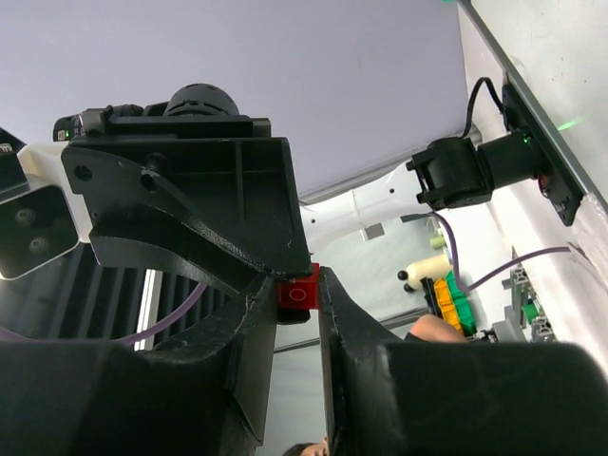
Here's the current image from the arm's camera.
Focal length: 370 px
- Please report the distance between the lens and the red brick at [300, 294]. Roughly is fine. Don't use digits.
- Fourteen centimetres
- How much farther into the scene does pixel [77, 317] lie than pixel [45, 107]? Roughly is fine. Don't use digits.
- One hundred twenty-six centimetres
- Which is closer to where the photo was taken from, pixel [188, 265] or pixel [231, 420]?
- Pixel [231, 420]
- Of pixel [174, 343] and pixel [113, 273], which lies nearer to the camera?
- Pixel [174, 343]
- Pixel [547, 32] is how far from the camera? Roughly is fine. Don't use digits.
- Thirty-five centimetres
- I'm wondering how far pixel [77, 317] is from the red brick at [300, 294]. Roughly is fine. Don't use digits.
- Two hundred twenty-two centimetres
